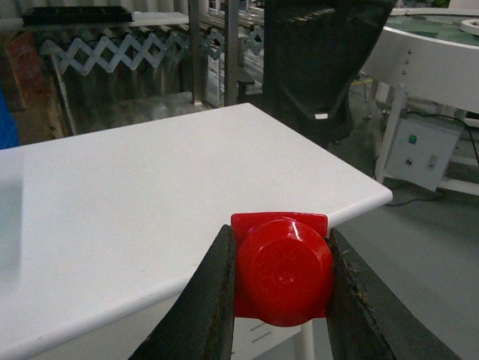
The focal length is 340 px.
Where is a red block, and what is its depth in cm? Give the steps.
Pixel: (283, 281)
Opposite edges: (284, 326), (285, 218)
Span in pixels = √((285 - 284)² + (326 - 218)²) = 108 px
Actual span ≈ 2.7 cm
Distance from the camera = focal length · actual span / span in pixels = 340 · 2.7 / 108 = 8.5 cm
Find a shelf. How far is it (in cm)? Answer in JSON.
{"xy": [231, 26], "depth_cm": 113.8}
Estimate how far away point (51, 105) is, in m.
1.138
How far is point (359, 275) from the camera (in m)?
0.077
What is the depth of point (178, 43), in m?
1.696
